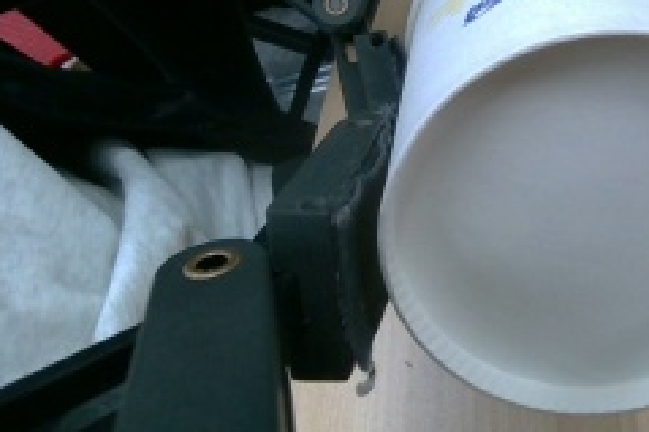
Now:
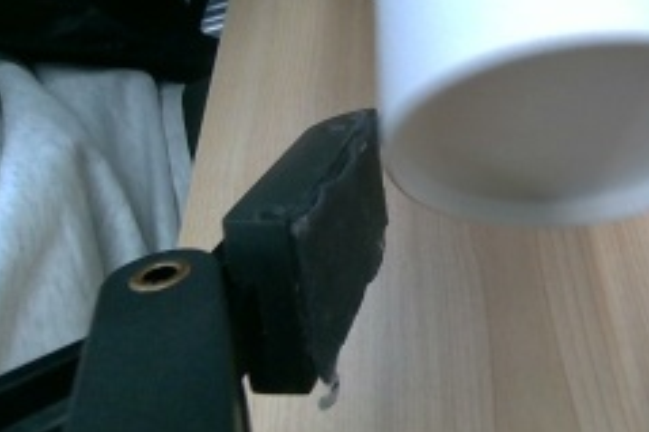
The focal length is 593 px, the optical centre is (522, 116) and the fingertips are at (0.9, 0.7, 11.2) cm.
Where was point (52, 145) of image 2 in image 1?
[167, 227]
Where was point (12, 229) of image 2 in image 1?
[132, 304]
